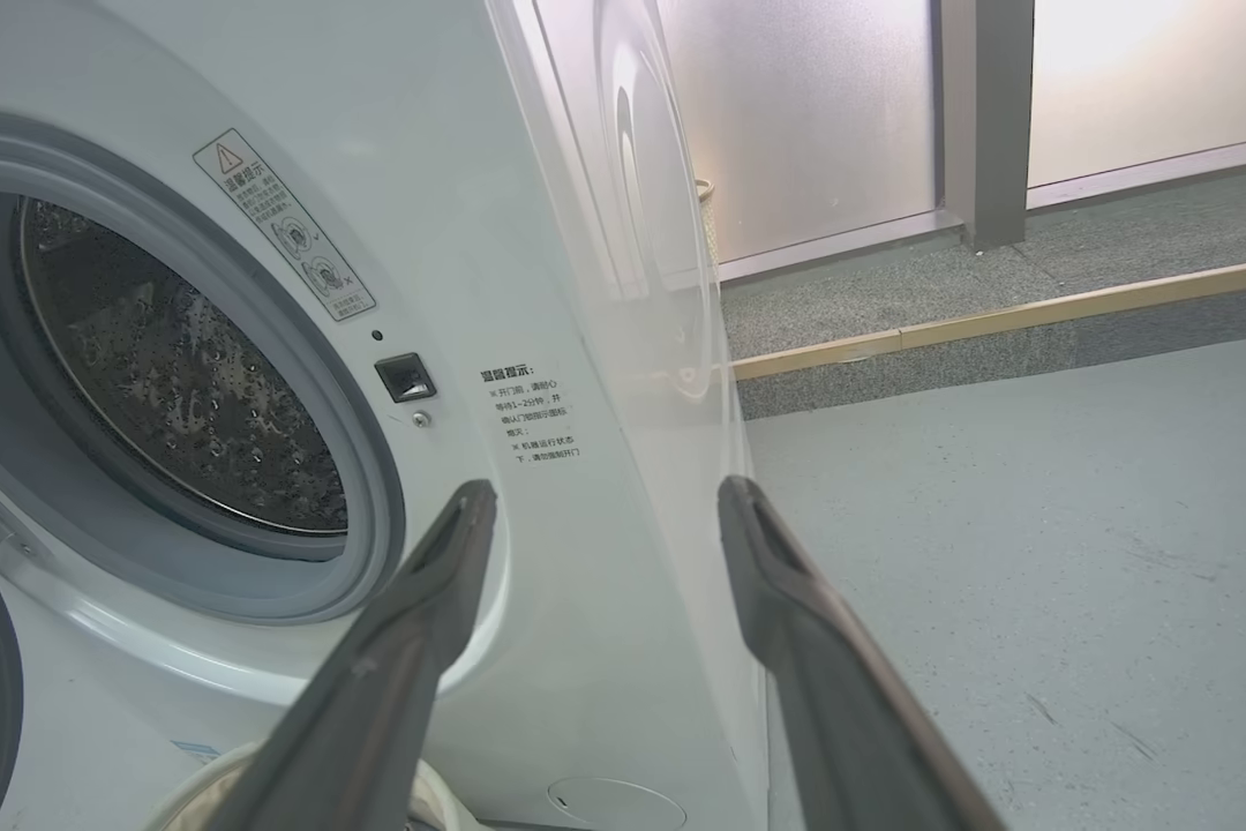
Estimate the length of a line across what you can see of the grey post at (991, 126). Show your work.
True size ≈ 13.6 cm
Edge pixels: (943, 126), (1029, 126)
Apparent size = 1029 - 943 = 86 px
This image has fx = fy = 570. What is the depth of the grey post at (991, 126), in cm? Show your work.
Distance from the camera = focal length · true size / apparent size = 570 · 13.6 / 86 = 90.1 cm
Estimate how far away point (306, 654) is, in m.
0.444
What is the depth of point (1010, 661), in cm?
54.3
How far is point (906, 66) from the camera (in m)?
1.008
